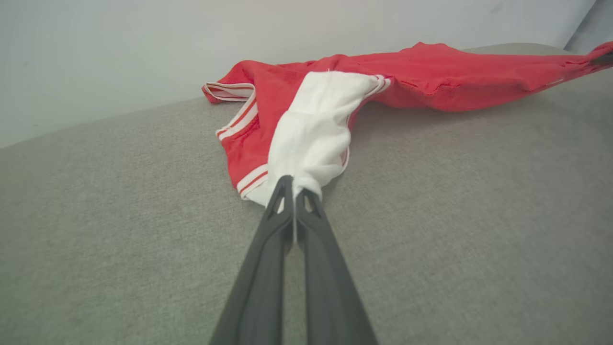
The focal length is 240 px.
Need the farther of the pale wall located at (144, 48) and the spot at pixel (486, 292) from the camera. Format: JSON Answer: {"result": "pale wall located at (144, 48)"}
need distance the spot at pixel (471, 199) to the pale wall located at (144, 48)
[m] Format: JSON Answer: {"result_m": 0.529}
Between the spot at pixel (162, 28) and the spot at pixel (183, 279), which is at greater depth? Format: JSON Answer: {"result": "spot at pixel (162, 28)"}
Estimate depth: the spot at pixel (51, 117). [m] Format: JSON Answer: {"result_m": 0.422}
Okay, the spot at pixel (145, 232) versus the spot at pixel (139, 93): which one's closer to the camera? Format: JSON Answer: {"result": "spot at pixel (145, 232)"}
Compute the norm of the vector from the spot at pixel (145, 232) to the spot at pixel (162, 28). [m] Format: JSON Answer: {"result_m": 0.384}
